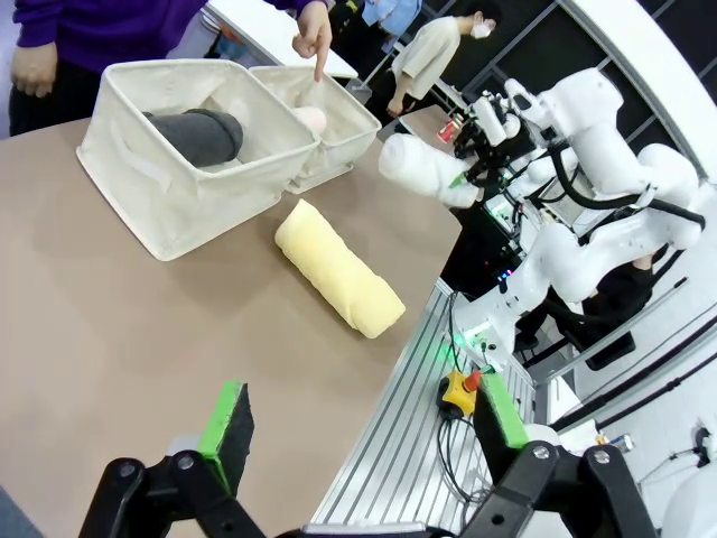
i wonder if the white towel seen at <417, 168> is wider than 20 centimeters No.
What depth would a depth sensor at the camera report for the dark grey towel seen at <196, 132>? Somewhere near 50.7 centimeters.
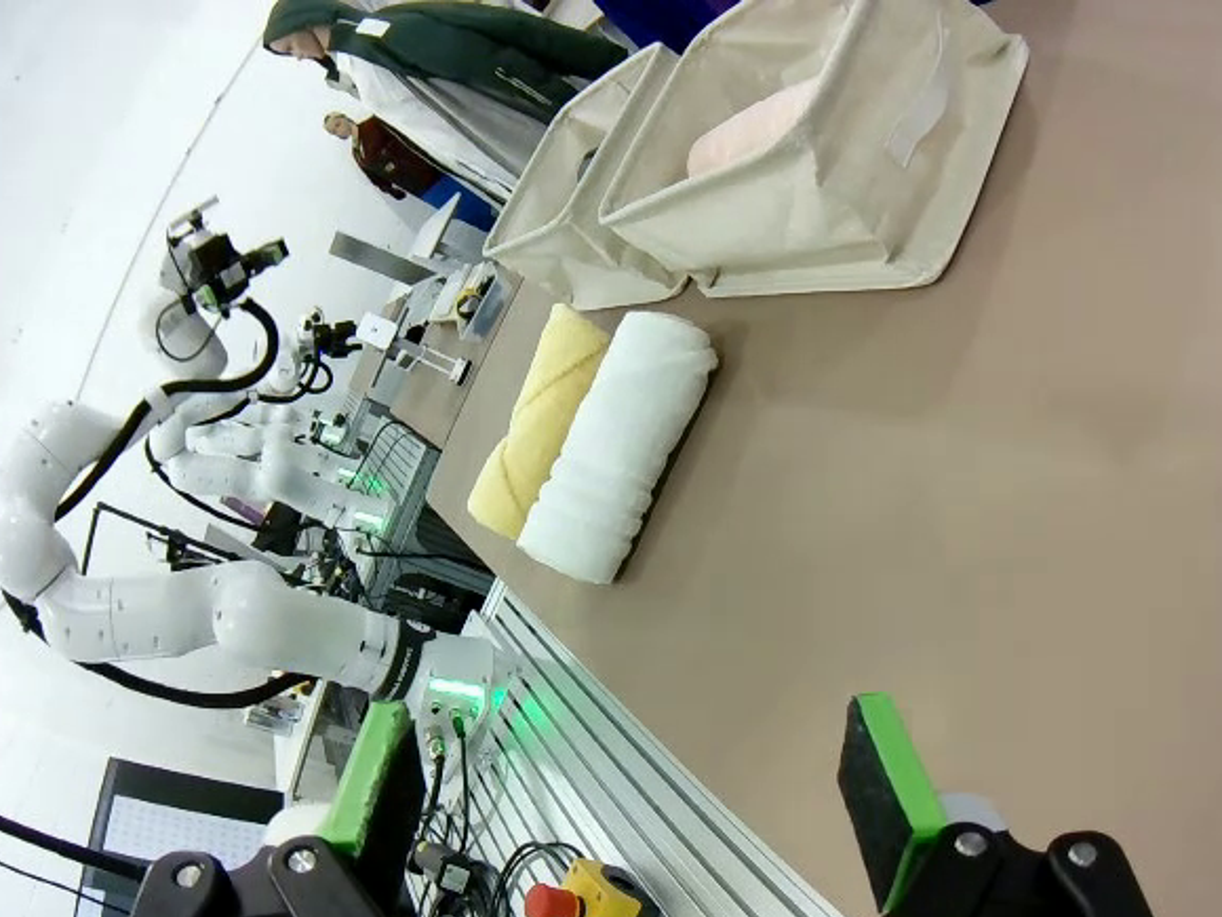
What depth would a depth sensor at the camera report for the pale yellow towel seen at <531, 418>? Somewhere near 70.3 centimeters.
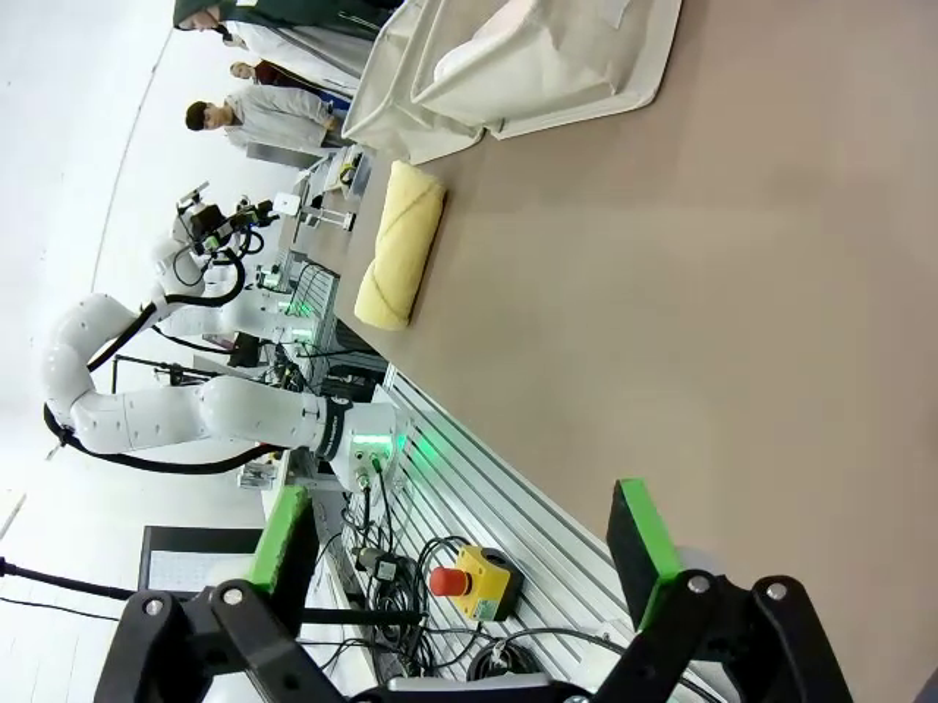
What depth would a depth sensor at the camera report for the pale yellow towel seen at <399, 242>? Somewhere near 68.0 centimeters.
